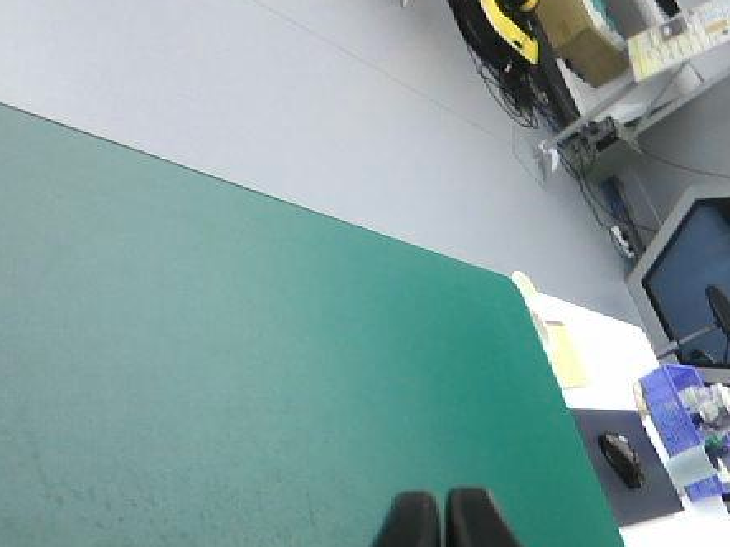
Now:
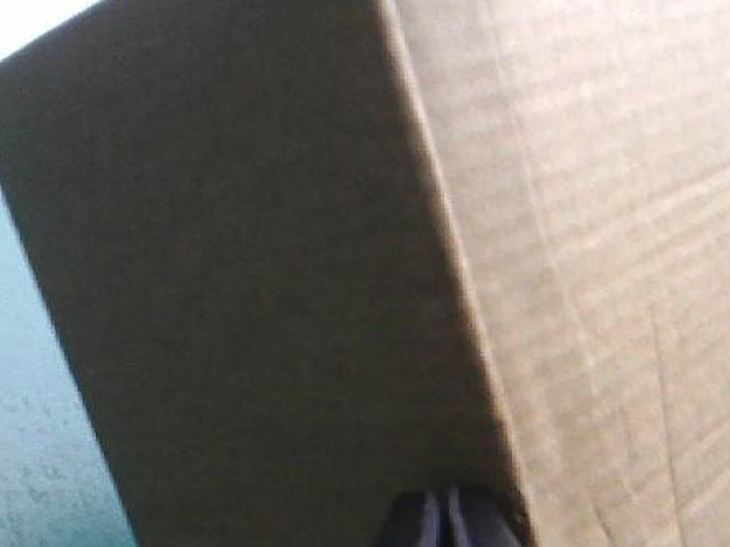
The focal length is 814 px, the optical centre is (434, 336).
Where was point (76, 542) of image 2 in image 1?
out of view
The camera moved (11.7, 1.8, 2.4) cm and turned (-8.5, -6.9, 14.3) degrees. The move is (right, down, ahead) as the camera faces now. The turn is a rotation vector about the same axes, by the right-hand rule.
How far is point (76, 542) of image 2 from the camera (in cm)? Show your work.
Same point in image 1: out of view, so can't triangulate
Estimated depth ≈ 44.6 cm
